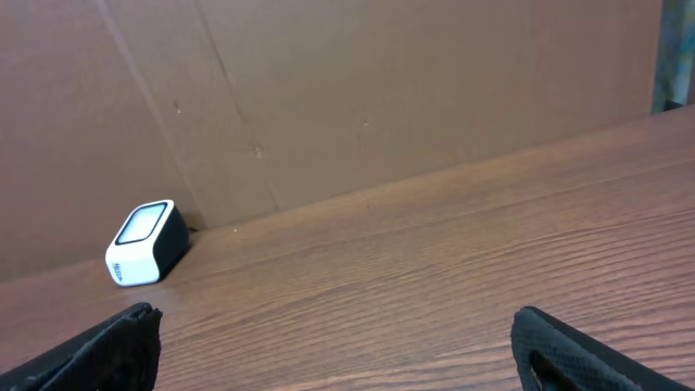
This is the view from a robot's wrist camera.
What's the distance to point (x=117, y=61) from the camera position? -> 21.6in
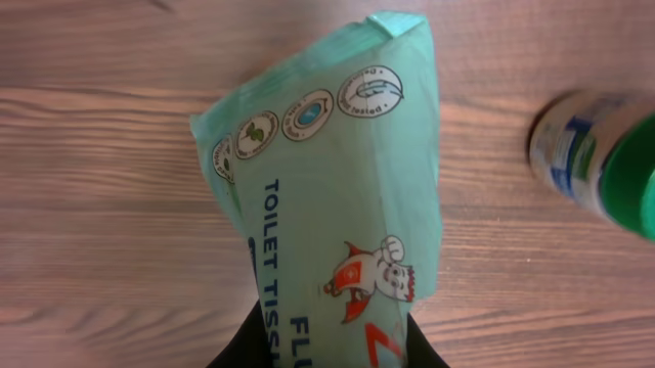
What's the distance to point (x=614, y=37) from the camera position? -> 7.6in
